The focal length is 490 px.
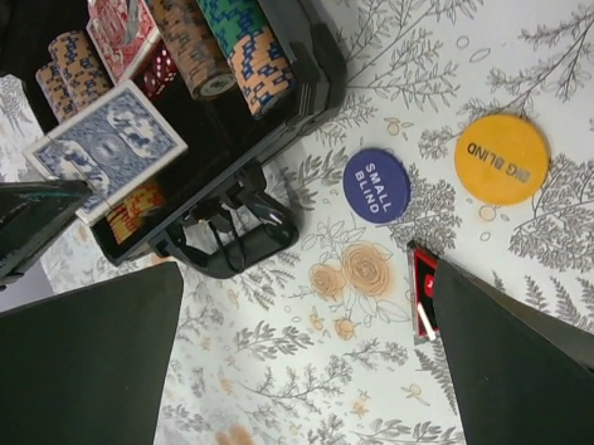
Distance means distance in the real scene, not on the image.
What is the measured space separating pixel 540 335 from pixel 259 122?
0.797ft

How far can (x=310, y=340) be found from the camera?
1.307ft

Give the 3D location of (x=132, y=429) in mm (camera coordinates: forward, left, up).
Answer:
(110, 36, -46)

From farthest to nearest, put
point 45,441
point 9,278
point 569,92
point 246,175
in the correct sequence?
point 9,278, point 246,175, point 569,92, point 45,441

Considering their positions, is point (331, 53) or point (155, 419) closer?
point (155, 419)

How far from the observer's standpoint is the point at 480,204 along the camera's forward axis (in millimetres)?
267

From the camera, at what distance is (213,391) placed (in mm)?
533

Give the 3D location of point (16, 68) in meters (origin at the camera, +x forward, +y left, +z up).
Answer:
(0.474, 0.267, 0.147)

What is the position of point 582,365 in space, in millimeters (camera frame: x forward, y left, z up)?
(73, -43, -22)

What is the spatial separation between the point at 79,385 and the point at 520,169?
22.3cm

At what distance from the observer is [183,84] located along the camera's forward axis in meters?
0.384

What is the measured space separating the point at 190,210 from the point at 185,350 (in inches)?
9.35

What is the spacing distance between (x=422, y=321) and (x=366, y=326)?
0.056 m

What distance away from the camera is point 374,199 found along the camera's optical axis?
308 mm

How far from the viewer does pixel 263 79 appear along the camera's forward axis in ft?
0.922

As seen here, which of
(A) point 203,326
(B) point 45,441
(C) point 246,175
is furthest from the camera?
(A) point 203,326

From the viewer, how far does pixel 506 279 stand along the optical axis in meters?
0.270

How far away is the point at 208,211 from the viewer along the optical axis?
37.5cm

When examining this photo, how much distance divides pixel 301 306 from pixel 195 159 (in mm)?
148

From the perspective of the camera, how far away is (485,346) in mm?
105

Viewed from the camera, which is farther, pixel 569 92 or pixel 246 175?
pixel 246 175

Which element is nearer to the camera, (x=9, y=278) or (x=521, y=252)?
(x=521, y=252)
